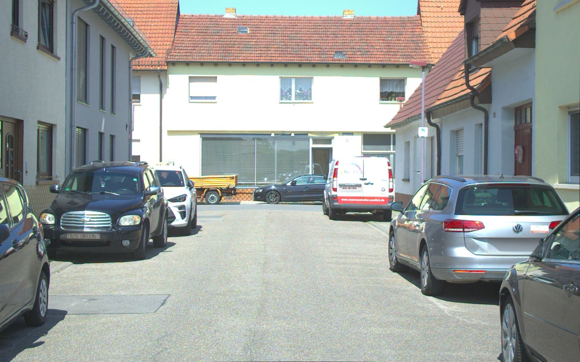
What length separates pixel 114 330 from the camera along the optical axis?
9836 mm

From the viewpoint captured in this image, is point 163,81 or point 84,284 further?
point 163,81

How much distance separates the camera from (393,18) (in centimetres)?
5305

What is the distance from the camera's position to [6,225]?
8.78 metres

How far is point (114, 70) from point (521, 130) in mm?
14665

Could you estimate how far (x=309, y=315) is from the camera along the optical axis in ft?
35.6

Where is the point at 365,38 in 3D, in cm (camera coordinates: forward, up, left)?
(5109, 683, -383)

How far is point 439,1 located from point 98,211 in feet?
128

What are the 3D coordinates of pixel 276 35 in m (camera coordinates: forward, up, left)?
(50.94, 6.96, 0.58)

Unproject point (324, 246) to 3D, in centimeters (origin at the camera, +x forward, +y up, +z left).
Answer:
(2049, -135, -72)

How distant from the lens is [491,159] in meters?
23.8

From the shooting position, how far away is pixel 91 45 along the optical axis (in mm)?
28121

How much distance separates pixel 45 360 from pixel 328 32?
44208 mm

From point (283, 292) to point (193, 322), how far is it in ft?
8.07

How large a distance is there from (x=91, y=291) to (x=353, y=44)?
126 ft

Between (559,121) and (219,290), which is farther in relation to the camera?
(559,121)

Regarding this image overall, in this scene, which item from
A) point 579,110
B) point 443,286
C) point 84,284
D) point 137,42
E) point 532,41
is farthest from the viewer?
point 137,42

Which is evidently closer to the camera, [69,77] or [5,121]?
[5,121]

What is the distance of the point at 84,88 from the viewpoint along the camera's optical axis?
26.1m

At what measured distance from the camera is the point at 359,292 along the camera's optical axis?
12.9 m

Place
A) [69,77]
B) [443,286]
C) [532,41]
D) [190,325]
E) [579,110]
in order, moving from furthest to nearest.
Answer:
[69,77] > [532,41] > [579,110] > [443,286] > [190,325]

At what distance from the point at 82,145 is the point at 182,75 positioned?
2322cm

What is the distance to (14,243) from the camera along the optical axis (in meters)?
8.19
